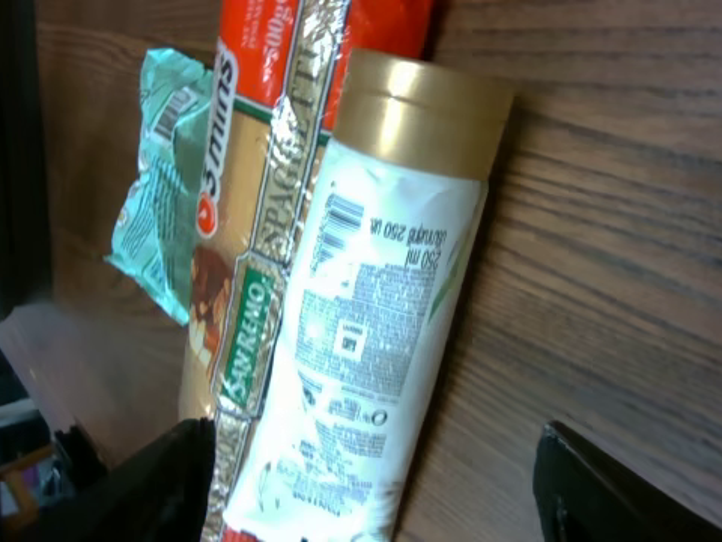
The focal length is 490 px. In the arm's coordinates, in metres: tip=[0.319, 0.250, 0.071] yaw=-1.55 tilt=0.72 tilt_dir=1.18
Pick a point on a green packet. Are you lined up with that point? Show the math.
Green packet: at (154, 234)
Spot straight below the gripper: (532, 346)
Error right in the picture: about -0.196 m
Error up in the picture: about 0.026 m
Picture right, in the arm's axes = (cos(yaw), sin(yaw)) = (cos(-1.55), sin(-1.55)) = (0.021, -1.000)
Picture up, in the arm's axes = (-sin(yaw), cos(yaw)) = (1.000, 0.021)
Move = error right * picture right + error up * picture up = -0.196 * (0.021, -1.000) + 0.026 * (1.000, 0.021) = (0.022, 0.197) m
Target = tip + move = (0.319, 0.250) + (0.022, 0.197) = (0.341, 0.447) m
Distance to move = sqrt(0.022^2 + 0.197^2) = 0.198 m
Lined up (within 0.02 m)? 0.198 >= 0.02, so no
